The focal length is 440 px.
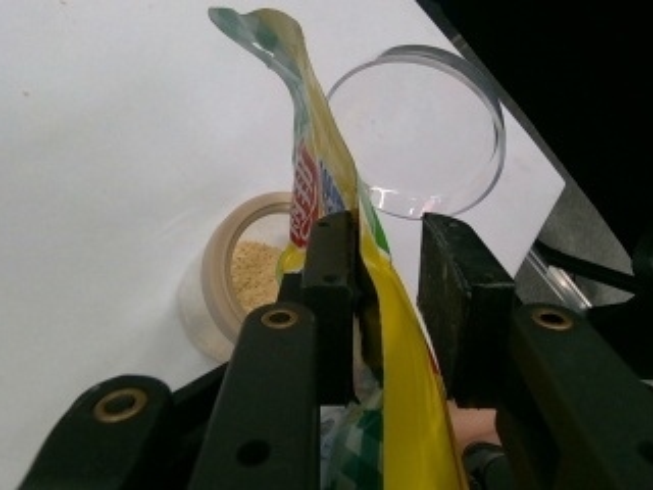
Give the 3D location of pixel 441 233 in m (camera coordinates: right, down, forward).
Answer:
(0.026, -0.003, 0.098)

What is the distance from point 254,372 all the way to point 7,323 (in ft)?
0.752

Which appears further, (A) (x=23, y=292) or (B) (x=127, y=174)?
(B) (x=127, y=174)

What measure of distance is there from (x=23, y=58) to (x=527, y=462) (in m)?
0.324

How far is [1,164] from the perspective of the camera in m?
0.248

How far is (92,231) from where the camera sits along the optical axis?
260 mm

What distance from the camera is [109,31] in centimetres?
29.4

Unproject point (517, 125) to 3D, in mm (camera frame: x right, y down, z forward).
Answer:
(199, -125, 453)

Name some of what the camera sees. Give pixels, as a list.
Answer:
- jar (241, 268)

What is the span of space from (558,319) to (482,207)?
1.137 feet

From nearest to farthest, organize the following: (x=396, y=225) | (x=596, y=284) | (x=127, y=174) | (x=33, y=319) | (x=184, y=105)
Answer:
(x=33, y=319), (x=127, y=174), (x=184, y=105), (x=396, y=225), (x=596, y=284)

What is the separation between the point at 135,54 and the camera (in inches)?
11.72

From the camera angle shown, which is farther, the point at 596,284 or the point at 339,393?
the point at 596,284

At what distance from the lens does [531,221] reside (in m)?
0.424

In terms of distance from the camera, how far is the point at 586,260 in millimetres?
1413

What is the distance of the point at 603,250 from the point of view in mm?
1450

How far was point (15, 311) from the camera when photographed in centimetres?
23.4

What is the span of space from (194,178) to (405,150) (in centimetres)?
15.6
